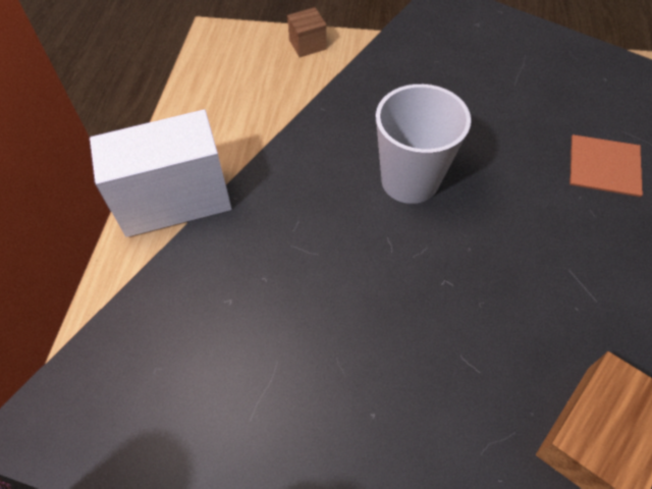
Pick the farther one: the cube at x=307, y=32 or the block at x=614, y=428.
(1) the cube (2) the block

(1)

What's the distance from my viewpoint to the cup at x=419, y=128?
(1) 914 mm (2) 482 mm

(2)

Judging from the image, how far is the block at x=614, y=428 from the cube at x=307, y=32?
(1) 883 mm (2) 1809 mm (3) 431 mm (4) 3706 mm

(3)

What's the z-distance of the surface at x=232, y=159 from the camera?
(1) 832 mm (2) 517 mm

(2)

